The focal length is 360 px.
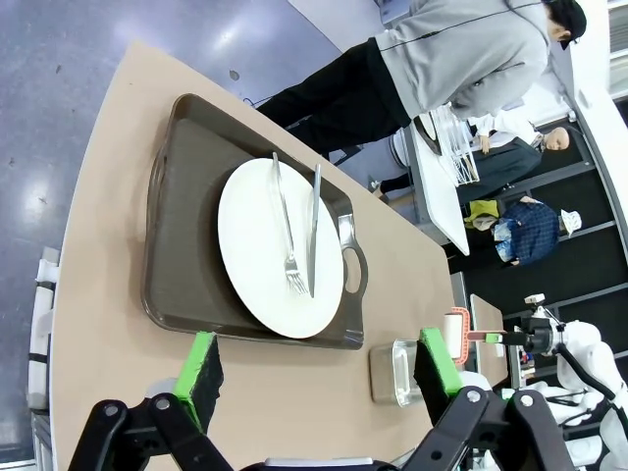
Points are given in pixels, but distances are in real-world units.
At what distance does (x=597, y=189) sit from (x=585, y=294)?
1.388 metres

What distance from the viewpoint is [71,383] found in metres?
0.237

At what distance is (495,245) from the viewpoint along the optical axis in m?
3.235

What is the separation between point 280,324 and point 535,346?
2.179ft

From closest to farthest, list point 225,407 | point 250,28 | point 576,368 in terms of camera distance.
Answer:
1. point 225,407
2. point 576,368
3. point 250,28

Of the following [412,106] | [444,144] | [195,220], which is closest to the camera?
[195,220]

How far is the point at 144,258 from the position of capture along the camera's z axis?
1.080 ft

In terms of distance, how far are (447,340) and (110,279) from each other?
710 millimetres

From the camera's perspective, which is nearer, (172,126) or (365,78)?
(172,126)

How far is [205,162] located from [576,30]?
4.211 ft

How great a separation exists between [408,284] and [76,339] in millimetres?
768

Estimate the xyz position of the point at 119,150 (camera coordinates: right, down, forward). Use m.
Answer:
(-0.209, -0.098, 0.337)

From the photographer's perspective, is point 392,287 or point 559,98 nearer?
point 392,287

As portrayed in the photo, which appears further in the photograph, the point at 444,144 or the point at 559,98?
the point at 559,98

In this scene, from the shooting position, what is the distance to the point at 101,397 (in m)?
0.256

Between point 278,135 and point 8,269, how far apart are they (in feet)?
3.032

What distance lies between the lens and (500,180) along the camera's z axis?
7.666ft

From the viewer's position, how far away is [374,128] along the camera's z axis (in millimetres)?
1225

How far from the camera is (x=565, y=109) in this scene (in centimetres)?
340.2

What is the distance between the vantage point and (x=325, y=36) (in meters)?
3.118

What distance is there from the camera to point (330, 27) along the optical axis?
3.006 m

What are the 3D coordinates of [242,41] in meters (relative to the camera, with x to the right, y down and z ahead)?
(-0.450, -1.279, 2.012)

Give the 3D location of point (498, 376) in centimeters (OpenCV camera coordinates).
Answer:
(134.6, 98.0, 220.7)
